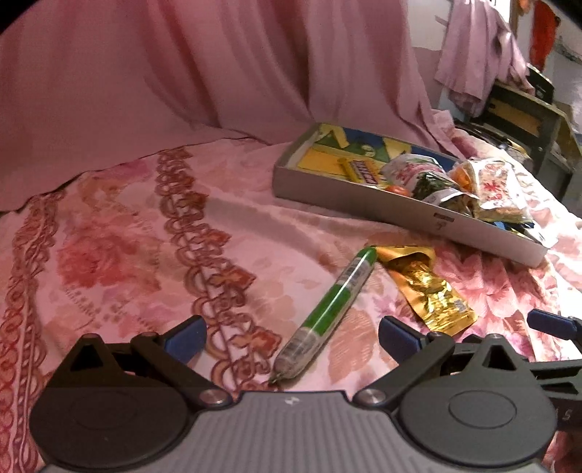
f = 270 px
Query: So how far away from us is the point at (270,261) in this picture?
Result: Roughly 8.5 in from the viewpoint.
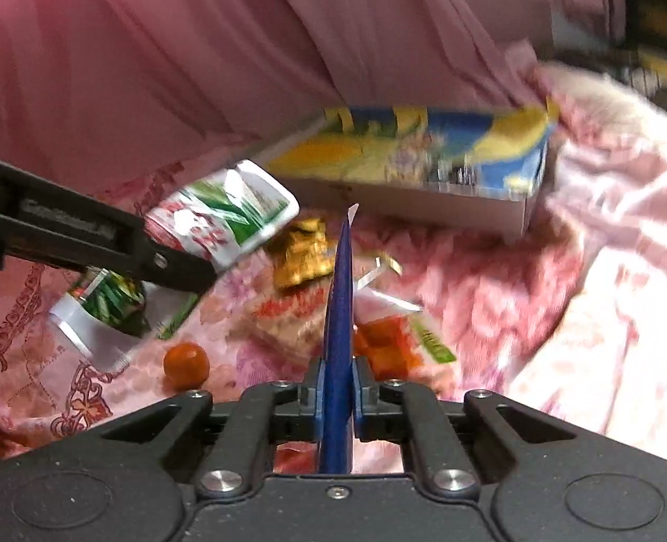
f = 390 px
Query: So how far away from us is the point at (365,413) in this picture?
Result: Roughly 3.6 in from the viewpoint.
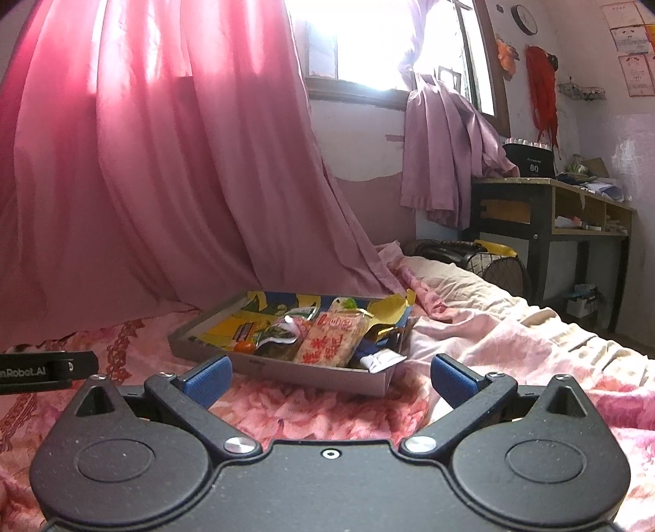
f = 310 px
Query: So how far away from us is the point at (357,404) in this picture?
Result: Roughly 13.8 in from the viewpoint.
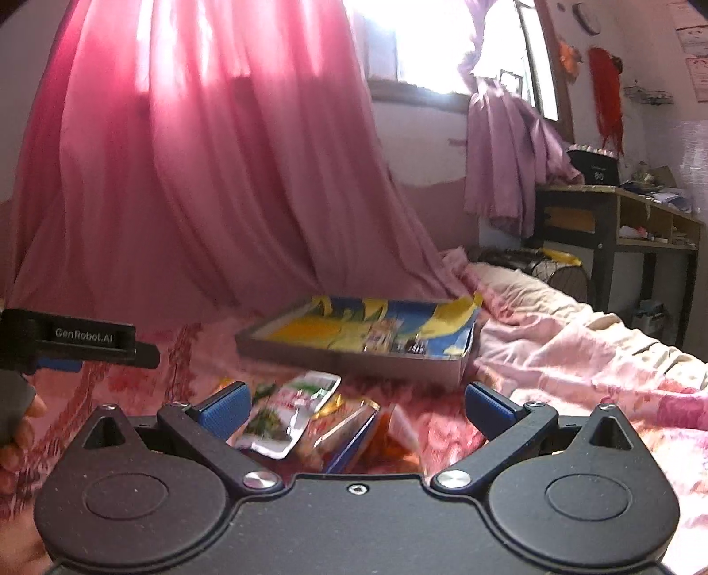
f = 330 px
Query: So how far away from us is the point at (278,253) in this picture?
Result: Roughly 30.9 in from the viewpoint.
